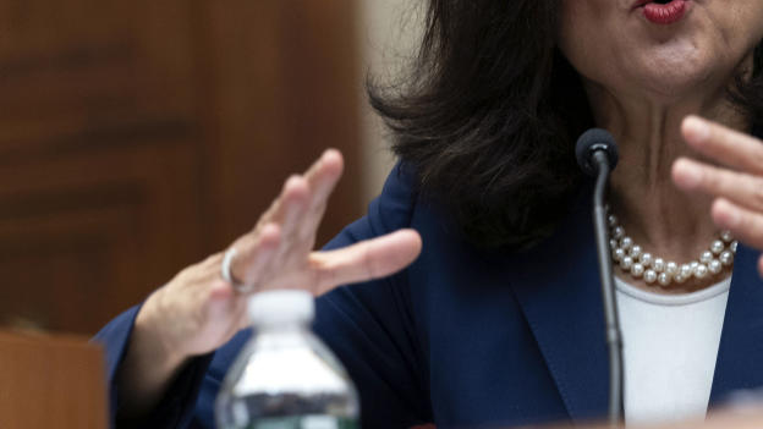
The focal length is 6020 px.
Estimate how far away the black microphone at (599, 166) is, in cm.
334.5
